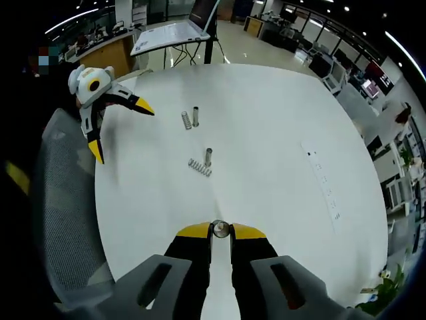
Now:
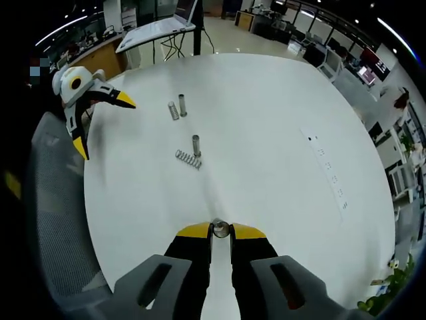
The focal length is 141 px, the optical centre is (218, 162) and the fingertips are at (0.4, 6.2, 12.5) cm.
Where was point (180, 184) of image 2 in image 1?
[190, 190]
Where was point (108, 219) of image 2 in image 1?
[118, 218]
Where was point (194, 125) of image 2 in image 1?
[204, 135]
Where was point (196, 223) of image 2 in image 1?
[197, 223]
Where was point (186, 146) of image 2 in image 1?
[197, 155]
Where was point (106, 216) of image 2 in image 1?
[116, 216]
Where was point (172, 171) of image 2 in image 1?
[181, 177]
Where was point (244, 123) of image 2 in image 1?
[250, 135]
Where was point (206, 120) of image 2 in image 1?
[215, 129]
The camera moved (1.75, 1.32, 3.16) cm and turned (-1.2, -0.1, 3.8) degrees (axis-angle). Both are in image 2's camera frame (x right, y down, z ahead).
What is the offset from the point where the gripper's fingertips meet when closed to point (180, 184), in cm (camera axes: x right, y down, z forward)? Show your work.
Match in image 1: (190, 190)
Lens distortion: too large to triangulate
Depth ≈ 24.3 cm
Right of the camera ≈ -6.9 cm
Down from the camera ≈ 3.9 cm
From the fingertips = (right, down, depth) − fingertips = (-6.9, 3.9, 24.3) − (0.4, 6.2, 12.5) = (-7.3, -2.3, 11.8) cm
Is that point where the fingertips would close? no
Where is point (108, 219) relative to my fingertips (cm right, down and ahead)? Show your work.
Match in image 1: (118, 218)
Lens distortion: too large to triangulate
Depth ≈ 19.5 cm
Right of the camera ≈ -21.6 cm
Down from the camera ≈ 11.0 cm
From the fingertips = (right, down, depth) − fingertips = (-21.6, 11.0, 19.5) − (0.4, 6.2, 12.5) = (-22.0, 4.8, 7.0) cm
Is that point where the fingertips would close? no
